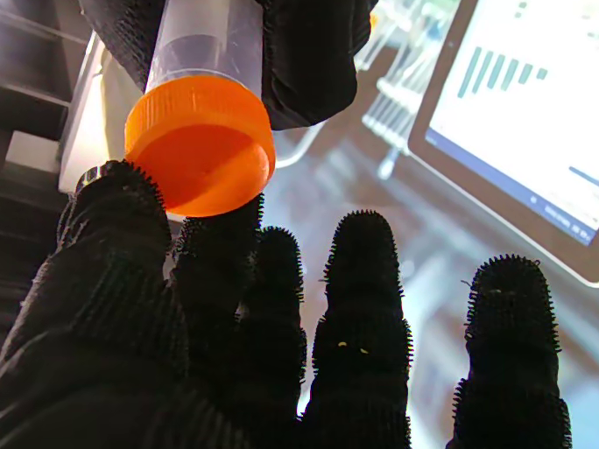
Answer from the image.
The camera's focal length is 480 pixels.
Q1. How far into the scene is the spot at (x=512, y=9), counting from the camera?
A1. 79.8 cm

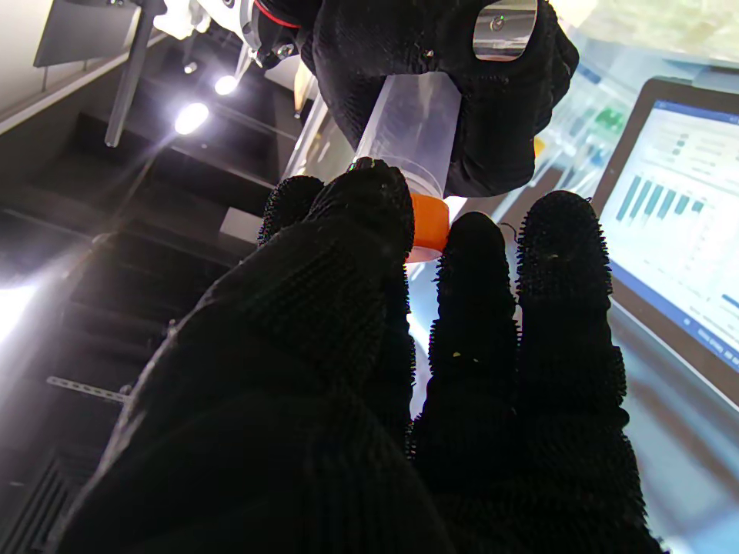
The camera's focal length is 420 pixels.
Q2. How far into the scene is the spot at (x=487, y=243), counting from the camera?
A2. 13.4 cm

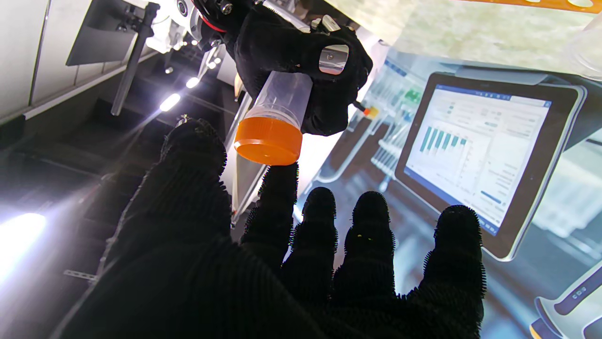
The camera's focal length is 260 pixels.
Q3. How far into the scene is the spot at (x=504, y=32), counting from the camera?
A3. 40.0 cm

